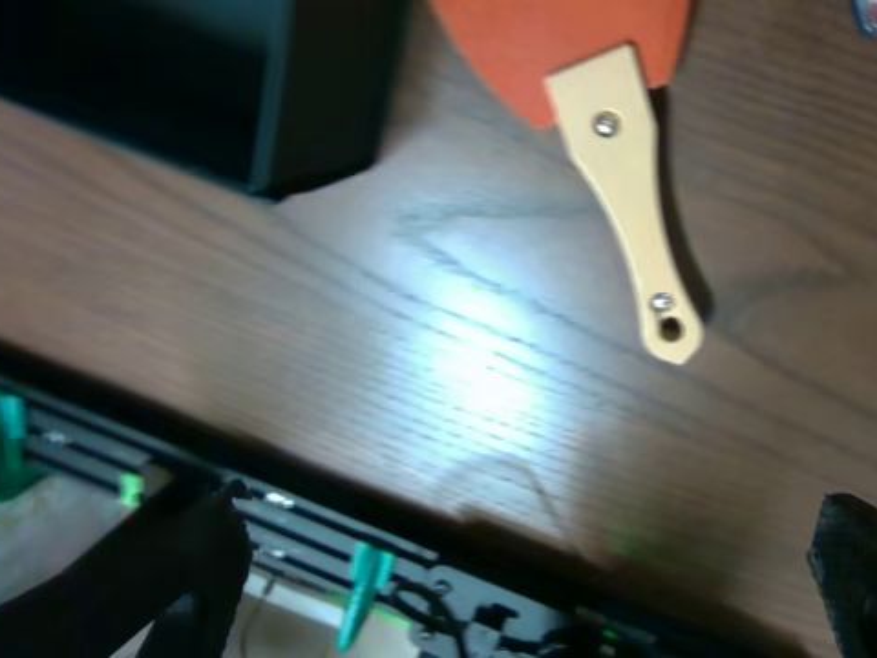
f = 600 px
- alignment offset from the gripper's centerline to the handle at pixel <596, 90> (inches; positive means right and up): 1.0, 2.3
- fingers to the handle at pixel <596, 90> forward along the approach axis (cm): 16.6
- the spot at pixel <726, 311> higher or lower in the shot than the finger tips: higher
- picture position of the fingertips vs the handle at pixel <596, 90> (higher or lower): lower
